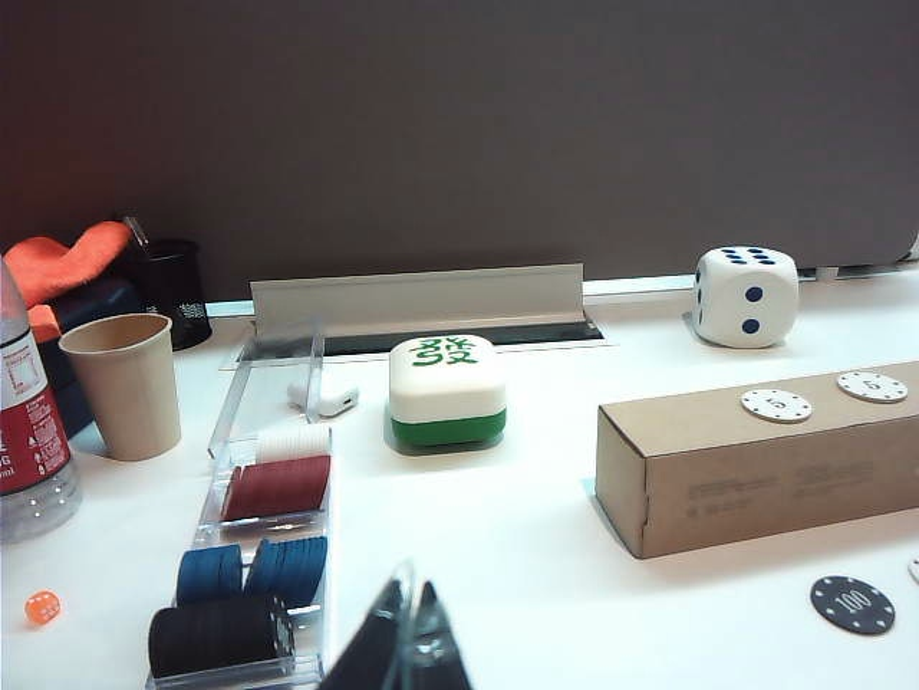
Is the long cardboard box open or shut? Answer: Shut
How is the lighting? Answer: The tabletop is brightly lit and looks nearly washed out in places.
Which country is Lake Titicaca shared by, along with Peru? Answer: Bolivia
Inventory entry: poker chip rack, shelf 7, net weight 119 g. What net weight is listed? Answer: The listed net weight is 119 g.
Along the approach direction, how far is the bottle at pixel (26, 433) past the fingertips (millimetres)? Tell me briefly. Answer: I'd say 250 mm.
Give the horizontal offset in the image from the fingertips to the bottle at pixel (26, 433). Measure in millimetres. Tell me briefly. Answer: 259 mm left to line up with the bottle at pixel (26, 433).
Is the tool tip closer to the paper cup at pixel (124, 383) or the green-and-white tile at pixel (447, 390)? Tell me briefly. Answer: It would be the green-and-white tile.
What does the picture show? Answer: A robot gripper faces a white table with poker chips in a clear rack, a large die, a mahjong-style tile, a paper cup, a bottle and a cardboard box.
